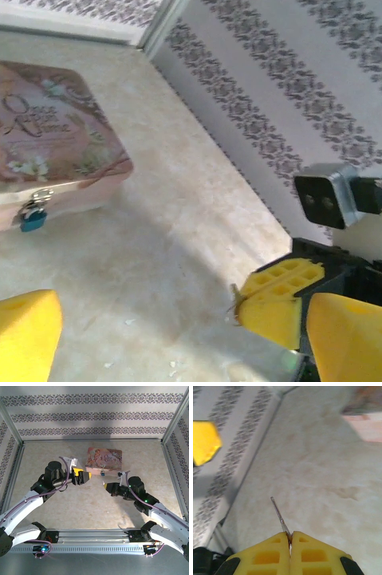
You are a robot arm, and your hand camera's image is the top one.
Query: how far till the fingertips are even with the tin at (5, 134)
a. 23.4 cm b. 13.6 cm
Result: a. 23.4 cm
Query: Left or right of the gripper: the tin at (5, 134)?
a. right b. left
Result: b. left
